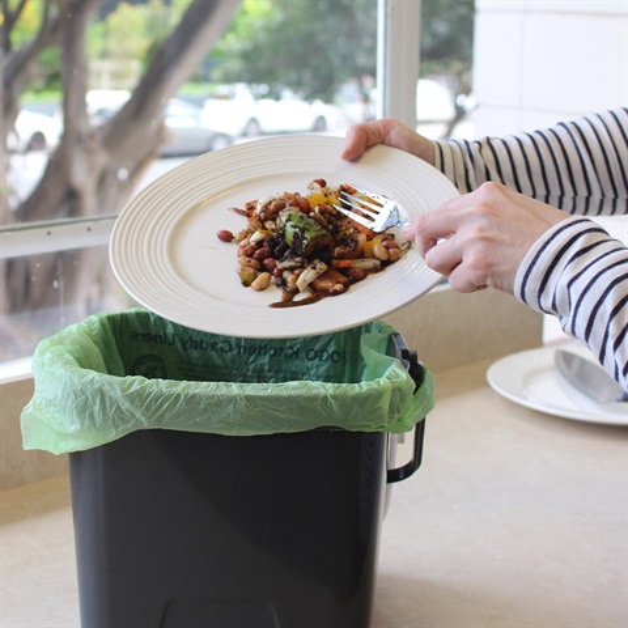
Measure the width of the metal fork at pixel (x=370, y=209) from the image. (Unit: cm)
2.6 cm
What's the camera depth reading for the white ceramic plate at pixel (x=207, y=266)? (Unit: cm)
118.4 cm
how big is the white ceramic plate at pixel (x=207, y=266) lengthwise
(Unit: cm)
26.4 cm
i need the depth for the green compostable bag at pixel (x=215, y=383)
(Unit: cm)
104.2 cm
